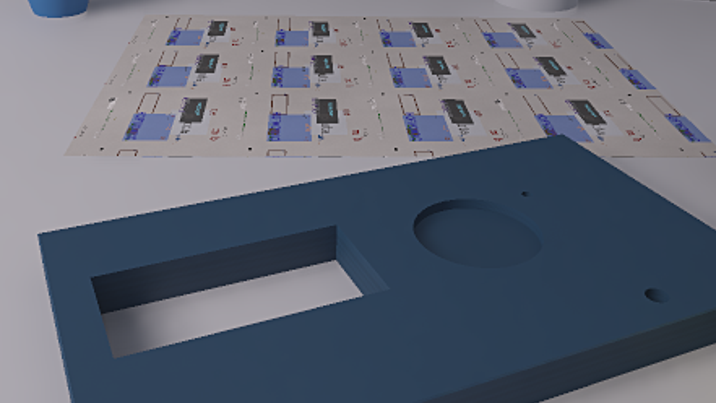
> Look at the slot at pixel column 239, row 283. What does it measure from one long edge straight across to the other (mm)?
40
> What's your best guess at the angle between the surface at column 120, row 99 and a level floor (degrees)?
0
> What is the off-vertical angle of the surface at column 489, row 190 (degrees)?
90
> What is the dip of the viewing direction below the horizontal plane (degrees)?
30
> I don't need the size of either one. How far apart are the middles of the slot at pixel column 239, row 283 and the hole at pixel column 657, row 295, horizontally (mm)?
127
